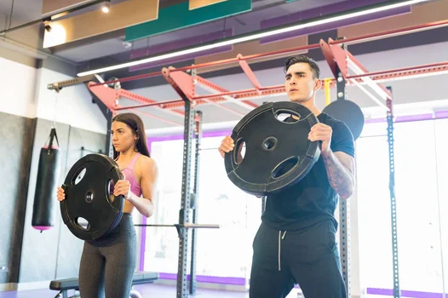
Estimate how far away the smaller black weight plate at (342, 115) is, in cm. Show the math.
Edges: (326, 105), (360, 135)
Actual size ≈ 24.4 cm
Apparent size = √((360 − 326)² + (135 − 105)²) = 45 px
Focal length ≈ 450 px
Depth = focal length × actual size / apparent size = 450 × 24.4 / 45 = 244.0 cm
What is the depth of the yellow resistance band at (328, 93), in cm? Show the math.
Edges: (327, 78), (326, 105)
Actual size ≈ 24.2 cm
Apparent size = √((327 − 326)² + (105 − 78)²) = 27 px
Depth = focal length × actual size / apparent size = 450 × 24.2 / 27 = 403.3 cm
